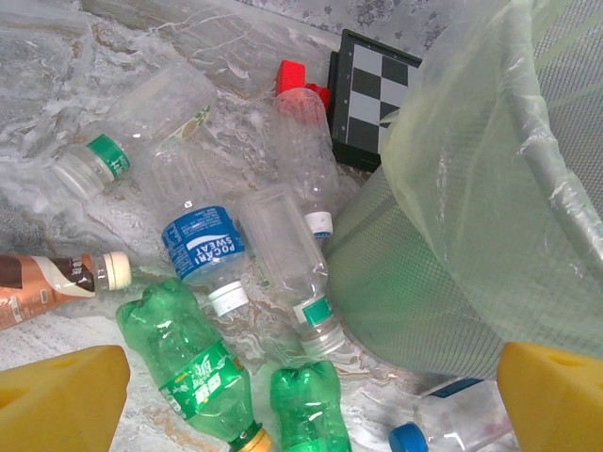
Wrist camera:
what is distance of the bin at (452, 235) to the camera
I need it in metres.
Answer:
The scene depth at the bin at (452, 235) is 0.186 metres.
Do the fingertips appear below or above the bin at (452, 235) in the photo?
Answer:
In the photo, the fingertips are below the bin at (452, 235).
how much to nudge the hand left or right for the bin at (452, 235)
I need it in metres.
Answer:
I need to move sideways to line up with the bin at (452, 235), and the move is 0.072 metres to the right.
